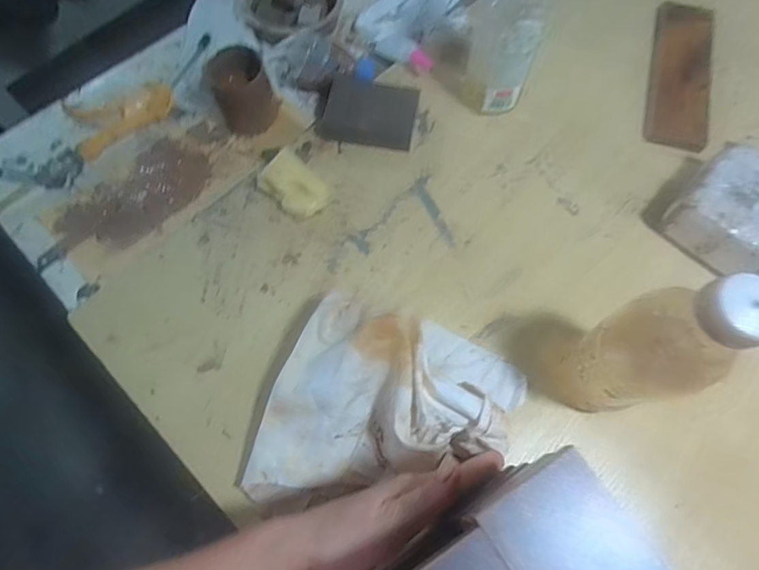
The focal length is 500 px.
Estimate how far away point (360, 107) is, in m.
0.53
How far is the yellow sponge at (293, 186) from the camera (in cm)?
50.6
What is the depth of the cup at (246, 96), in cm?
54.8
